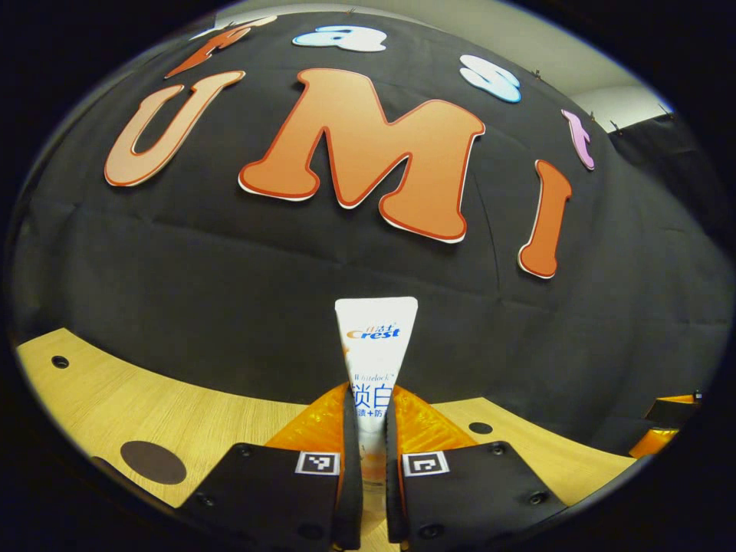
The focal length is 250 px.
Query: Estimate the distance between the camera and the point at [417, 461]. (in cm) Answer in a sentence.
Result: The range from the camera to the point at [417, 461] is 5.6 cm.
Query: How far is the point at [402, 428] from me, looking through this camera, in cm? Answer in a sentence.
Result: The point at [402, 428] lies at roughly 8.2 cm from the camera.
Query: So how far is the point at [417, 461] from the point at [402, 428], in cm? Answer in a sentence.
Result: Going straight from the point at [417, 461] to the point at [402, 428] covers 2.7 cm.
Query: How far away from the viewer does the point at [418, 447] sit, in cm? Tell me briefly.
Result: The point at [418, 447] sits 6.9 cm from the camera.
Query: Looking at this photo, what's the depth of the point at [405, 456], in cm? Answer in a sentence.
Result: From the viewpoint of this photo, the point at [405, 456] is 5.9 cm away.
